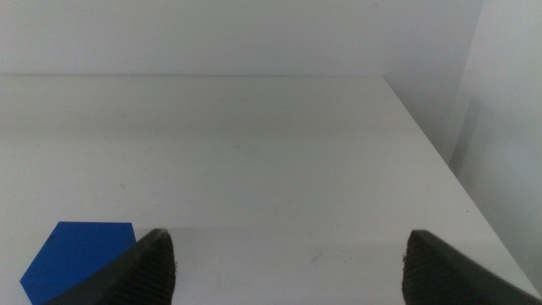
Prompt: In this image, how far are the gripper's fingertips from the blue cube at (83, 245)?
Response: Distance is 184 mm.

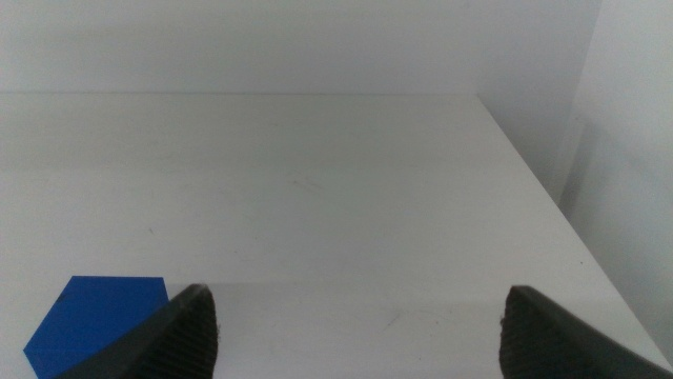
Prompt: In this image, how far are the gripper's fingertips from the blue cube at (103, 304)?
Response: Distance is 185 mm.

